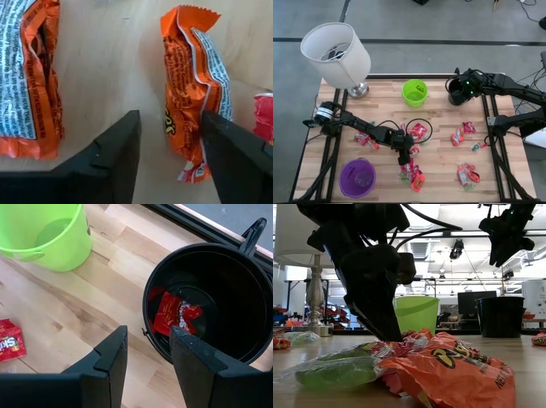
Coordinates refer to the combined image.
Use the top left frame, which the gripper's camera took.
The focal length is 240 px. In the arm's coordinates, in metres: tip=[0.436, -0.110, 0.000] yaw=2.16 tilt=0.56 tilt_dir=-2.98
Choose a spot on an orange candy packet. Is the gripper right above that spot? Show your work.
Orange candy packet: pixel (196, 114)
Going straight down, the gripper lands at: (172, 121)
Offset right in the picture ~ 0.007 m
Offset up in the picture ~ 0.003 m
Picture right, in the arm's axes = (cos(yaw), sin(yaw)) = (cos(2.16), sin(2.16)) = (-0.556, 0.831)
Picture up, in the arm's axes = (-sin(yaw), cos(yaw)) = (-0.831, -0.556)
Move = offset right * picture right + offset up * picture up = 0.007 * (-0.556, 0.831) + 0.003 * (-0.831, -0.556) = (-0.006, 0.004) m
New position = tip + move = (0.436, -0.110) + (-0.006, 0.004) = (0.430, -0.106) m
Distance to move = sqrt((-0.006)**2 + 0.004**2) = 0.007 m
Lined up (within 0.02 m)? 0.007 < 0.02, so yes
